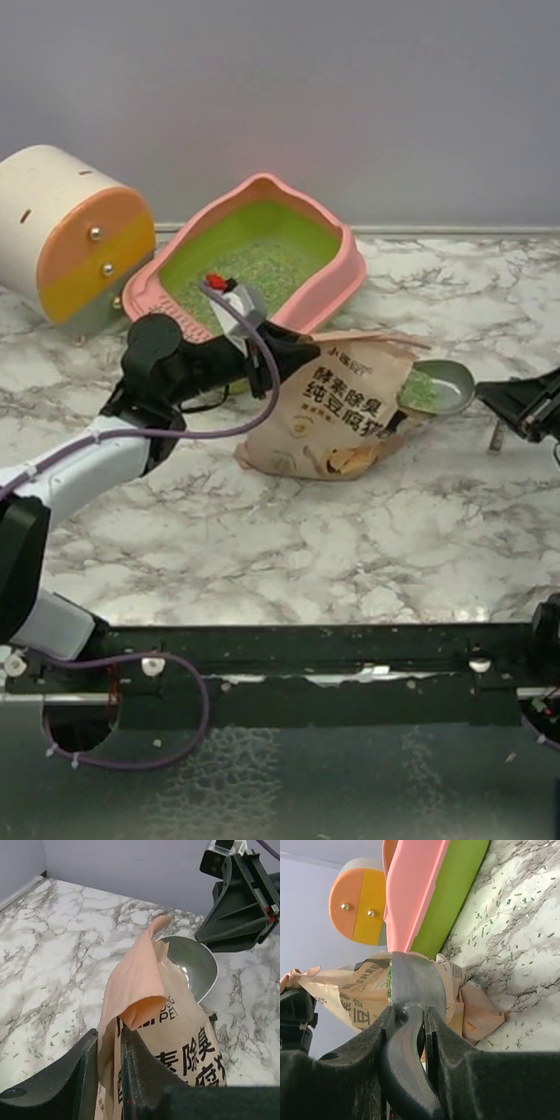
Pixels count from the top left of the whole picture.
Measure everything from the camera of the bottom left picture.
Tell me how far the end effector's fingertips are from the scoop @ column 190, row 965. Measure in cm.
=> The scoop @ column 190, row 965 is 22.4 cm away.
